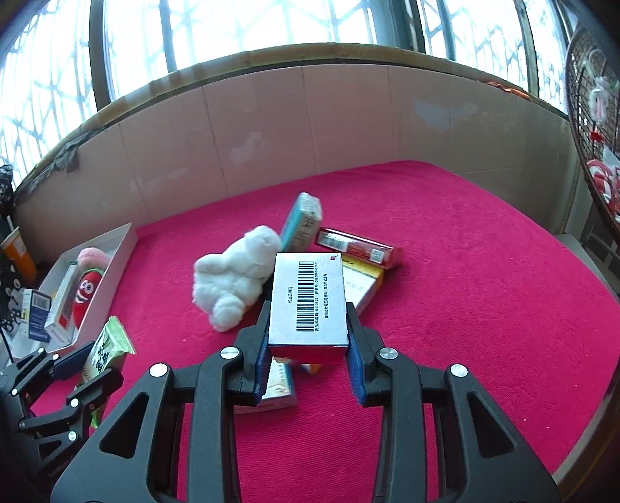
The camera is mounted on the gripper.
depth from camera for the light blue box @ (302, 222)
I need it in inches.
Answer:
9.0 in
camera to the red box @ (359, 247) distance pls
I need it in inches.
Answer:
8.7 in
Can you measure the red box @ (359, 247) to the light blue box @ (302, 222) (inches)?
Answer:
2.3 in
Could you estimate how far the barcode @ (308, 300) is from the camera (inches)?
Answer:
4.0 in
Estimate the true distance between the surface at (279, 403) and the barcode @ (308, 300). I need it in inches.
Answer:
3.7 in
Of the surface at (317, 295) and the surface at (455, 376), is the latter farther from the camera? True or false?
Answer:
false
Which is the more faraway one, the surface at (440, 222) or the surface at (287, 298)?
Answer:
the surface at (440, 222)
